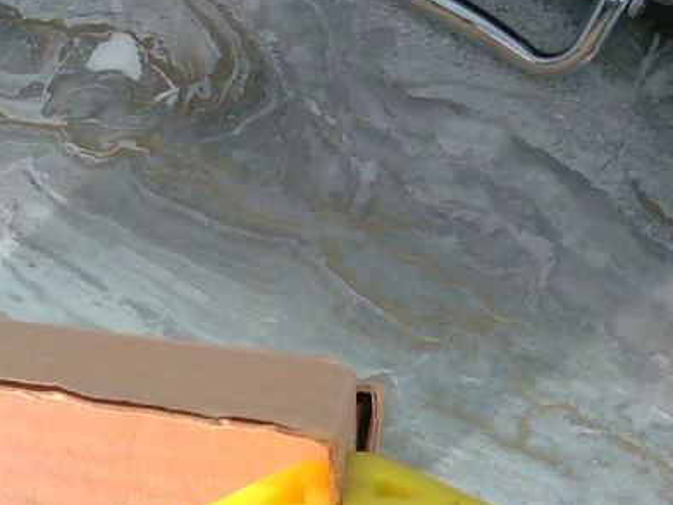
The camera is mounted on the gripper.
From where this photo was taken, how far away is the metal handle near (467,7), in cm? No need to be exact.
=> About 23 cm
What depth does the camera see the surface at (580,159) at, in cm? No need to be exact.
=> About 23 cm
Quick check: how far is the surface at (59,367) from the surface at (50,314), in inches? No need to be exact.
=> About 6 in
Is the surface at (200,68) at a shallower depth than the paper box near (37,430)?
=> No
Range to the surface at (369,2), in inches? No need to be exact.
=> About 10 in
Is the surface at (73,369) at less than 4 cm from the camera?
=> No
